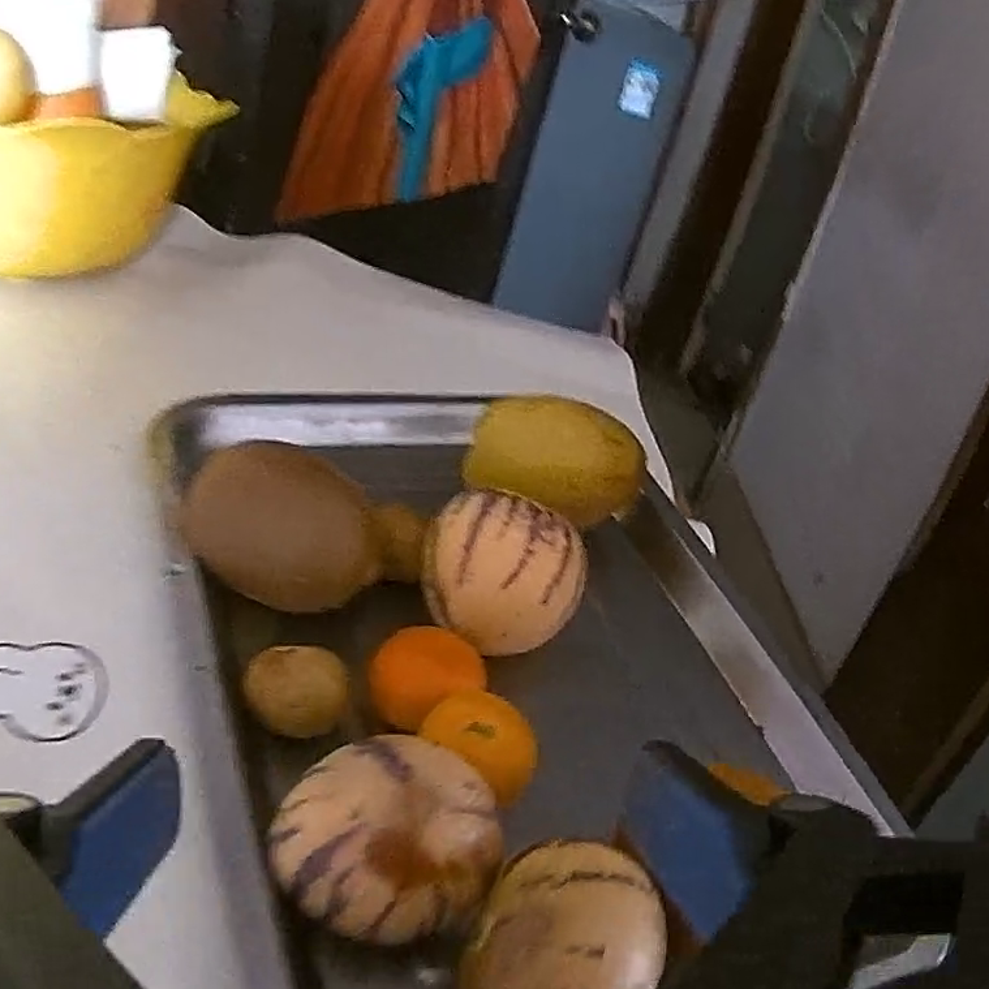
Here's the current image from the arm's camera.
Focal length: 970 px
The brown kiwi at pixel x=275, y=521 is approximately 66 millimetres in width.
The segment joining the striped melon at pixel x=507, y=568 and the orange at pixel x=471, y=722 has a length of 59 millimetres.
The estimated depth of the metal tray from the camera is 332 millimetres.
Of the orange at pixel x=471, y=722 and the brown kiwi at pixel x=275, y=521, the one in front from the camera's view is the orange.
